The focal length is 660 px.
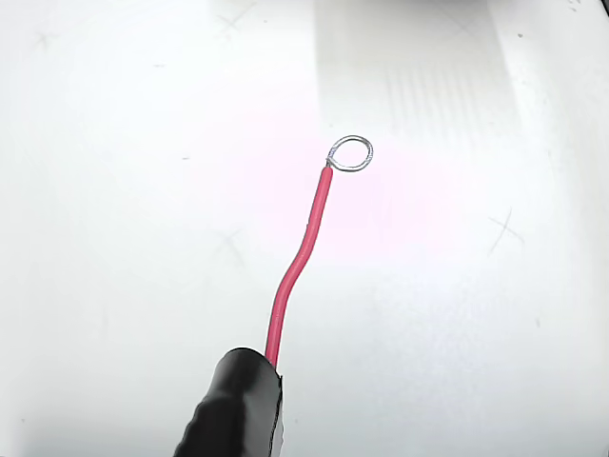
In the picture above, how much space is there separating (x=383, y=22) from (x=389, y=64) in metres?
0.028

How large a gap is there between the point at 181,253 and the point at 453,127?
0.125 meters

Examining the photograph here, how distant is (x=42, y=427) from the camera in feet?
0.721

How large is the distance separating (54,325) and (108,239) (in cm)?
4.2

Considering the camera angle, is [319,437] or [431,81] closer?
[319,437]

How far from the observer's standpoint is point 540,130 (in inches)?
10.73

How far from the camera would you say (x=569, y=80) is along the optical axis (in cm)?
28.5

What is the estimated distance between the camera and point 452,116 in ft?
0.906

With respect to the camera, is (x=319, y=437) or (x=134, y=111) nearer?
(x=319, y=437)

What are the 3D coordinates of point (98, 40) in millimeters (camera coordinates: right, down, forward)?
(-115, -98, 305)

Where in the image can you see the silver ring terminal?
[350,153]

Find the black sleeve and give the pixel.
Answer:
[234,404]

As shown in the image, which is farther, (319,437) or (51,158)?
(51,158)

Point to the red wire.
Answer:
[299, 258]

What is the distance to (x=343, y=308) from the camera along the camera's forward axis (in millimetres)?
240

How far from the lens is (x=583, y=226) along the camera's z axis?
25.2cm

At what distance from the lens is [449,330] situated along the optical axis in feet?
0.769

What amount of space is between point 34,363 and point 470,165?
0.641 feet

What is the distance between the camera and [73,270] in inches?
9.81

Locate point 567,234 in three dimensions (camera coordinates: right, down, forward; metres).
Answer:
(0.100, 0.001, 0.250)
